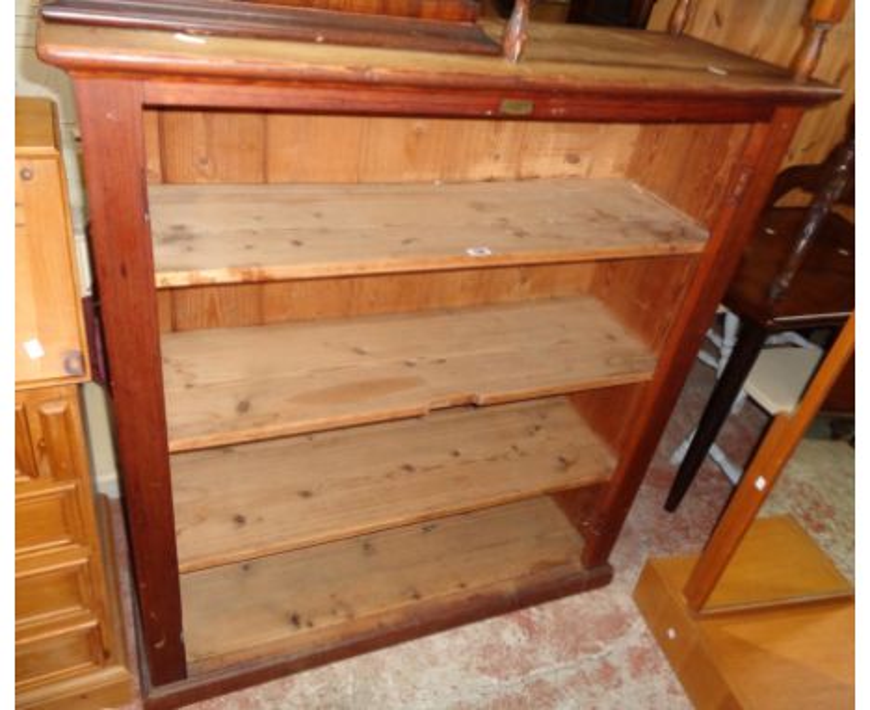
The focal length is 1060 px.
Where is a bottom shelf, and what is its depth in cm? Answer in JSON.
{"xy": [383, 584], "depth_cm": 223.5}
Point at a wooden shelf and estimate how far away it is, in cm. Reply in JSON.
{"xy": [406, 229], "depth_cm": 179.2}
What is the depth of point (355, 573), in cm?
224.5
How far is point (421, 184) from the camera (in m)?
1.953
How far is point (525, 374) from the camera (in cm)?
201.6
